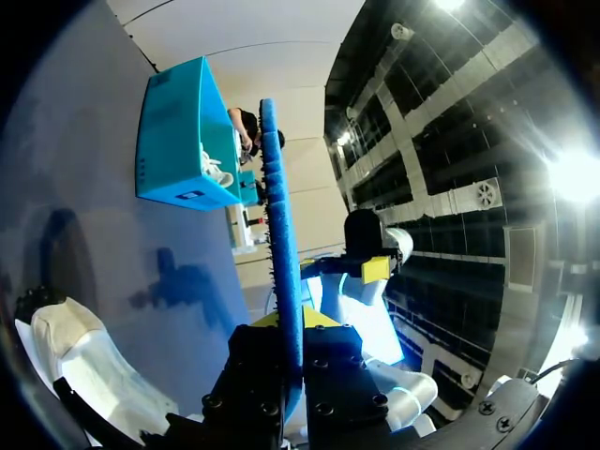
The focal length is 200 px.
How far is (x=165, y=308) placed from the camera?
0.292 meters

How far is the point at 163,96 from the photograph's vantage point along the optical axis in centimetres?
25.9

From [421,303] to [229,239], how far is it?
18.855ft

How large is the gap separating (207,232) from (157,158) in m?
0.396

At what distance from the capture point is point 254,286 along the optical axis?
2.134 m

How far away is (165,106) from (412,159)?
512.1 cm

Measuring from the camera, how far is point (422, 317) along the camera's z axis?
454.1 cm

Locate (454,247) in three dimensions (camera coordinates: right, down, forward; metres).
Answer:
(3.674, 0.406, 3.599)

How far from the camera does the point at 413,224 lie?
4805mm

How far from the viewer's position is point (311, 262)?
27.9 centimetres

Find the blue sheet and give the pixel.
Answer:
(282, 235)

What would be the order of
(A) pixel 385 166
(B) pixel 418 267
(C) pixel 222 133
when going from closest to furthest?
(C) pixel 222 133 < (B) pixel 418 267 < (A) pixel 385 166

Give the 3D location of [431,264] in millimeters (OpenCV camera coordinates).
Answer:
(3547, 932, 4352)

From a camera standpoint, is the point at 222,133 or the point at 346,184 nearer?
the point at 222,133

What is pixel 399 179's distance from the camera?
487.3 cm

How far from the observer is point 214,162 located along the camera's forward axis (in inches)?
18.46

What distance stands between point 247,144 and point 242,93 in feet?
2.747

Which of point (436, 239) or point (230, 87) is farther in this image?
point (436, 239)
